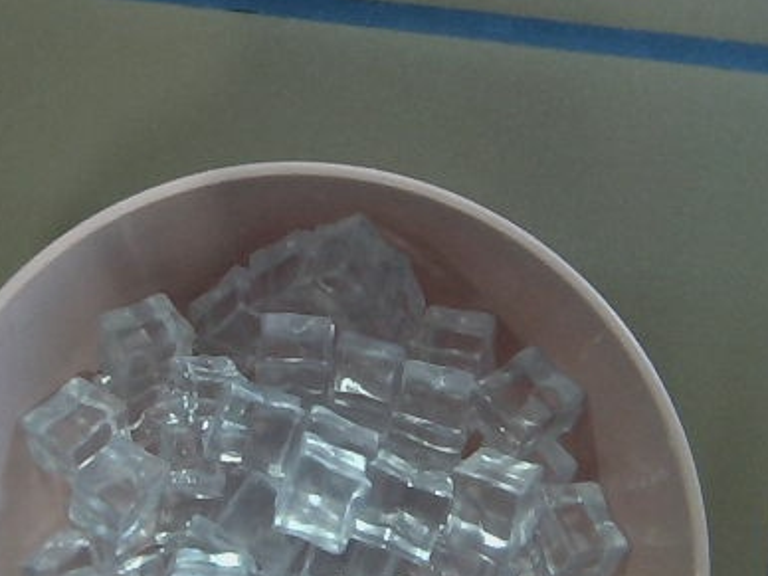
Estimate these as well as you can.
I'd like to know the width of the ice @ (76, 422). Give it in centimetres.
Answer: 2.9 cm.
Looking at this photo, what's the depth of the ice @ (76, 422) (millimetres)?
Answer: 279 mm.
